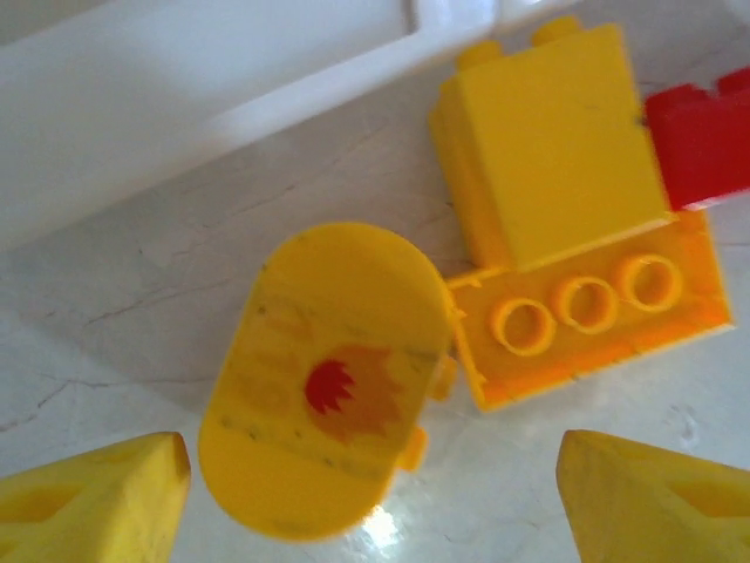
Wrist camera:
> If the camera photo were rotated 360 degrees, which side of the small yellow lego near (336, 358) would the red lego near (699, 126) appear on: left or right?
a: left b: right
b
> Seen through the front of a slide of this image, which side holds the orange lego near (534, 329), right or left?
a: left b: right
b
> Between the claim that the small yellow lego near (336, 358) is further left than the orange lego near (534, 329) and the claim that the orange lego near (534, 329) is further left than the small yellow lego near (336, 358), which is correct, the first claim or the second claim?
a: the first claim b: the second claim
a
